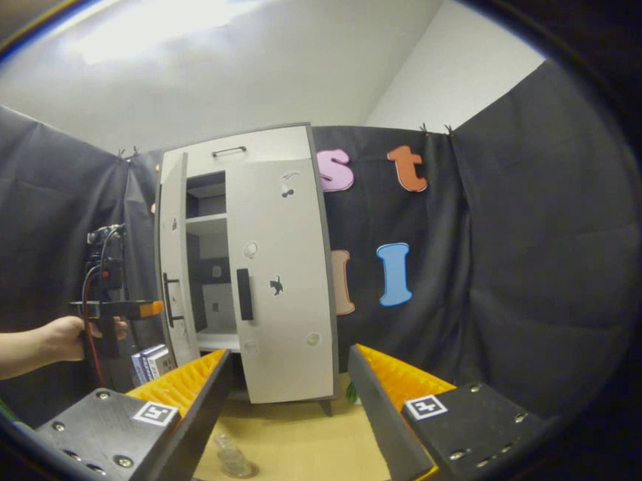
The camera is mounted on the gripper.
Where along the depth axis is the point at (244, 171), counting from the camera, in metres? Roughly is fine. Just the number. 0.68
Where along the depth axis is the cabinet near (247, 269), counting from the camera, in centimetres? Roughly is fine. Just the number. 63
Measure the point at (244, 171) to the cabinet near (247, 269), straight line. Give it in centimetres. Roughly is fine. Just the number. 34
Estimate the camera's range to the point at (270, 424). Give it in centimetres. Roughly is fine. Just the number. 58
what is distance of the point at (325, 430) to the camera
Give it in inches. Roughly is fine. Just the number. 22
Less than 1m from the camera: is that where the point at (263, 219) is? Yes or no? Yes
